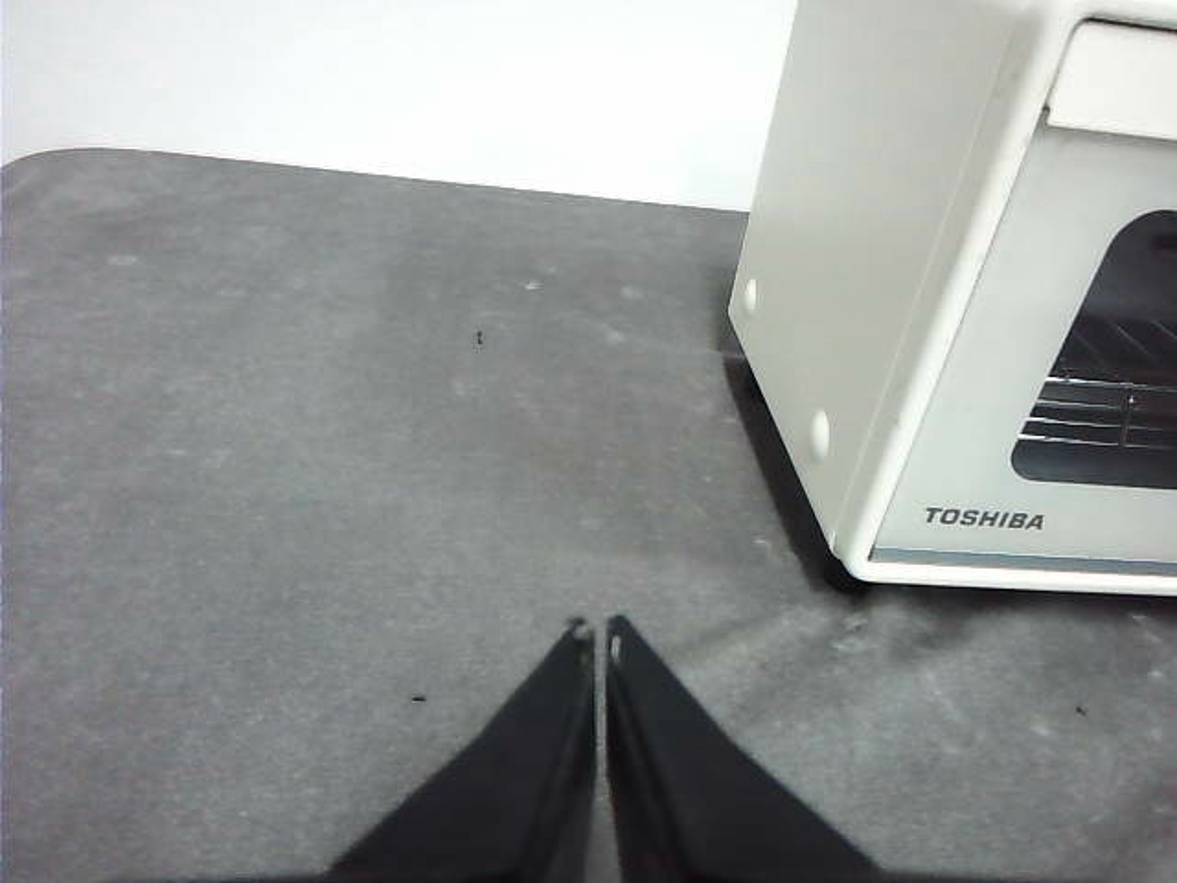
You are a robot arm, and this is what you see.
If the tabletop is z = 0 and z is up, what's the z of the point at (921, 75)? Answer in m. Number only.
0.176
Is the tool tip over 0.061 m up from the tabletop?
yes
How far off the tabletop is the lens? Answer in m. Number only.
0.209
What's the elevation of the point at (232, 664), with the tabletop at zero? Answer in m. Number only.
0.000
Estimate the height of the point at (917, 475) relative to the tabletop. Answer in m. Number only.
0.069
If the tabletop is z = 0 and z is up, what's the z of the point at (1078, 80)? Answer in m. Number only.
0.185
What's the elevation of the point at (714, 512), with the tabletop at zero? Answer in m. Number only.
0.000
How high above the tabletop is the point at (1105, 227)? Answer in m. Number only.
0.152
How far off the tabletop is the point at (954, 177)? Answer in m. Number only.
0.157
